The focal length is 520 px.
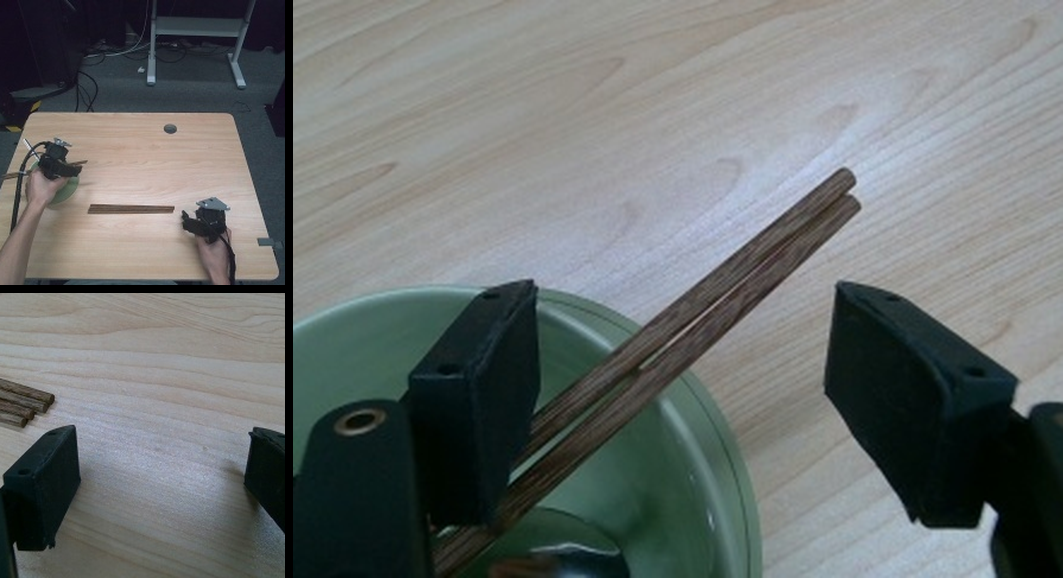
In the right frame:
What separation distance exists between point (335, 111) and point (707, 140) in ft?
0.490

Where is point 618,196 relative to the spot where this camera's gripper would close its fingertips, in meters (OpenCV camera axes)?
(-0.021, -0.041, 0.075)

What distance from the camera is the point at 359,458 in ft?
0.189

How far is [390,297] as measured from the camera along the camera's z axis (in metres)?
0.103

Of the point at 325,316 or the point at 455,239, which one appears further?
the point at 455,239

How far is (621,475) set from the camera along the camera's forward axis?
0.133 metres

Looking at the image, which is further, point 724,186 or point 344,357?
point 724,186

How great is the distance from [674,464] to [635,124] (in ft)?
0.450

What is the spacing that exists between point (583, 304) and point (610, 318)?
1.0 centimetres

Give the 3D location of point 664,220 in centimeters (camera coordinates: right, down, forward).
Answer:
(-0.5, -2.4, 18.7)

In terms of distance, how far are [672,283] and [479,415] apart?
0.115m

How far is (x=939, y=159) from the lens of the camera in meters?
0.198

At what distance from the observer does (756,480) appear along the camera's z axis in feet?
0.529

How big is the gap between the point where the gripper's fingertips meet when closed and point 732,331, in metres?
0.064

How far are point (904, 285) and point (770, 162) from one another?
63mm

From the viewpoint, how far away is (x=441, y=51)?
0.208m

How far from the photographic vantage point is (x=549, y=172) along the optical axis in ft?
0.628

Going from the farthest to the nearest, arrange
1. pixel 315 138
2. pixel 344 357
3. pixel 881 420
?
pixel 315 138, pixel 344 357, pixel 881 420

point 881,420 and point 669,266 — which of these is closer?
point 881,420

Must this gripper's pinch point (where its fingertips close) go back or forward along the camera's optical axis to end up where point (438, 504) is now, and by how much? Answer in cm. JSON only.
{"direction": "back", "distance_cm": 4.4}

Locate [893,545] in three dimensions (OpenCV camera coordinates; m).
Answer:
(0.062, 0.075, 0.157)

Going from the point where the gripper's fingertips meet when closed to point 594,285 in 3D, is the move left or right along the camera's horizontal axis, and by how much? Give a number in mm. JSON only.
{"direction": "left", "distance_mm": 29}

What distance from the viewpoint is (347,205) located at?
18.5cm

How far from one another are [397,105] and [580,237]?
0.096 m

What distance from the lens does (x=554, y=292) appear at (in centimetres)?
17.4

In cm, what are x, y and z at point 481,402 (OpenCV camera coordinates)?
(-2.7, 1.6, 6.9)

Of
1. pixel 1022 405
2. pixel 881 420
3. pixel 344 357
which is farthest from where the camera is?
pixel 1022 405
